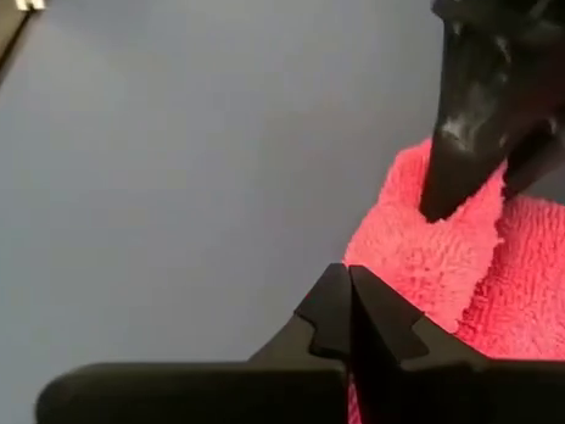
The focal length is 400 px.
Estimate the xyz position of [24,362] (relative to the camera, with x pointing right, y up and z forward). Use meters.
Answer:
(-0.109, -0.064, 0.172)

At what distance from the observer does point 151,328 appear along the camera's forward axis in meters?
0.172

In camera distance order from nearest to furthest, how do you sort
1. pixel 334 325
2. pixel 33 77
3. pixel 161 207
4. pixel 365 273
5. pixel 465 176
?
pixel 334 325 < pixel 365 273 < pixel 465 176 < pixel 161 207 < pixel 33 77

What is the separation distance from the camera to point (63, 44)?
11.35 inches

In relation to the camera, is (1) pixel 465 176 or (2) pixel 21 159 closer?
(1) pixel 465 176

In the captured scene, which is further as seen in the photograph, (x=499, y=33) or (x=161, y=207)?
(x=161, y=207)

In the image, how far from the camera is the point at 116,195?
21.2 cm

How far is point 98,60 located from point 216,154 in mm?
128

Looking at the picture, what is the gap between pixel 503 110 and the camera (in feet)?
0.436

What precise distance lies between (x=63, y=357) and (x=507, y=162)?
20.0cm

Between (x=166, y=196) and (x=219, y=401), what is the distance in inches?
7.19

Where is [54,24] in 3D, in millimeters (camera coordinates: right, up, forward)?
(-170, 139, 303)

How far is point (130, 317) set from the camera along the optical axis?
176 mm

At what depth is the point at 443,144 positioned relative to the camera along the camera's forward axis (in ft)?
0.482

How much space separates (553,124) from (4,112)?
302 millimetres

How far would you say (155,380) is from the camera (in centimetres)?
3.4

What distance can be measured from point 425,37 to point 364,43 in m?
0.038

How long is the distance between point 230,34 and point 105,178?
0.426ft

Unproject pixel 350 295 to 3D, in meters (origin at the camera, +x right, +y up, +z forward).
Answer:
(0.014, -0.018, 0.082)

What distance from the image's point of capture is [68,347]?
173mm

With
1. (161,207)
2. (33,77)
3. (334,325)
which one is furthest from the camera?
(33,77)

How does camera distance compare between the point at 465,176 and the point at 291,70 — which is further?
the point at 291,70

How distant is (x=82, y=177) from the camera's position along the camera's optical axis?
222 mm
